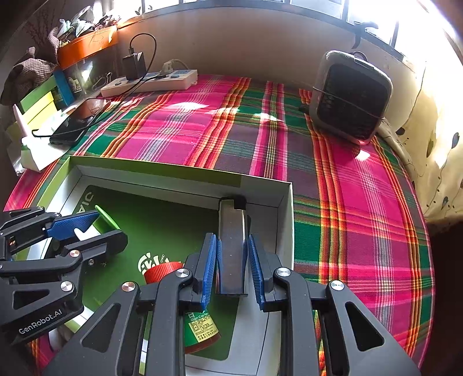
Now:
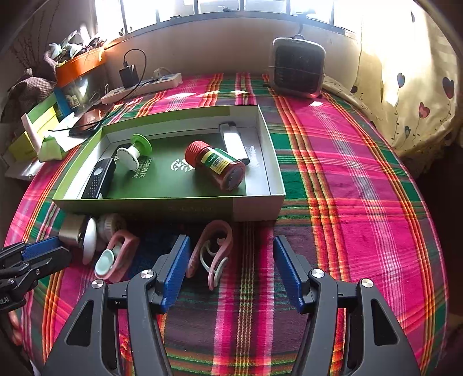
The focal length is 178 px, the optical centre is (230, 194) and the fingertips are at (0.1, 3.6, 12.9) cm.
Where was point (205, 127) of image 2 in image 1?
[199, 193]
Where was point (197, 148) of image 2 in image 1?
[161, 276]
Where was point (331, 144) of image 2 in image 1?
[371, 248]
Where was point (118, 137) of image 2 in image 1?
[91, 172]
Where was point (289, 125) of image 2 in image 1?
[326, 204]
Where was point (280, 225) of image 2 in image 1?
out of view
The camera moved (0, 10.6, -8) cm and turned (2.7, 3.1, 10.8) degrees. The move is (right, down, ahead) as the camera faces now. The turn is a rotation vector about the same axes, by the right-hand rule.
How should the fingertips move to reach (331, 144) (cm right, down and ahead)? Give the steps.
Match in image 1: (371, 248)
Lens distortion: too large to triangulate
Estimated depth ≈ 21.9 cm
Right of the camera ≈ 14.5 cm
Down from the camera ≈ -7.1 cm
From the fingertips = (right, down, depth) − fingertips = (14.5, -7.1, 21.9) − (0.1, 3.6, 12.9) = (14.4, -10.7, 9.0) cm
Between the fingers? no
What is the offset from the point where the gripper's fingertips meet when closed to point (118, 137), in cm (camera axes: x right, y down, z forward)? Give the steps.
Match in image 1: (91, 172)
Lens distortion: too large to triangulate
Estimated depth ≈ 23.4 cm
Right of the camera ≈ -18.0 cm
Down from the camera ≈ -9.1 cm
From the fingertips = (right, down, depth) − fingertips = (-18.0, -9.1, 23.4) − (0.1, 3.6, 12.9) = (-18.1, -12.7, 10.5) cm
Between the fingers? no
